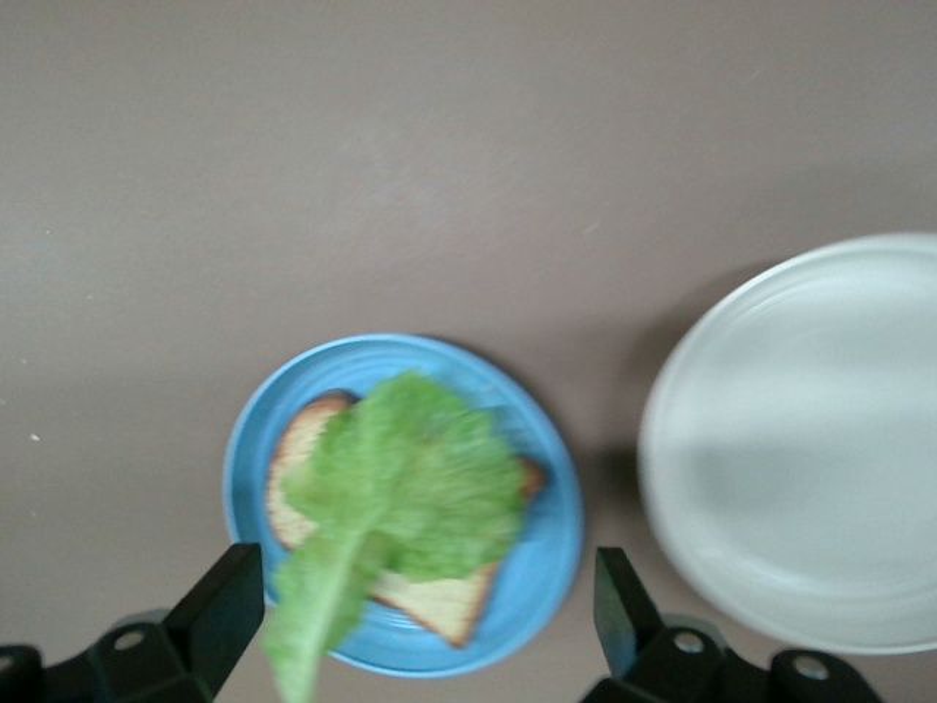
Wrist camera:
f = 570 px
Operator: Judging by the picture, is the lettuce leaf at [396, 507] right of the gripper or left of it?
Robot: left
Operator: If the robot's other arm moved the beige plate at [797, 441] into line with this gripper, toward which side of the image would it move it?
Robot: left
Operator: Hey, how would you shift the bread at [426, 593] so it ends up where the lettuce leaf at [396, 507] is? Use the camera's left/right, up/down and forward/back. Measure in cm.
Robot: 1.2 to the left, 5.6 up, 3.1 back
Operator: Vertically in the image, from the bread at [426, 593] to the beige plate at [797, 441]: up or down?
Robot: up
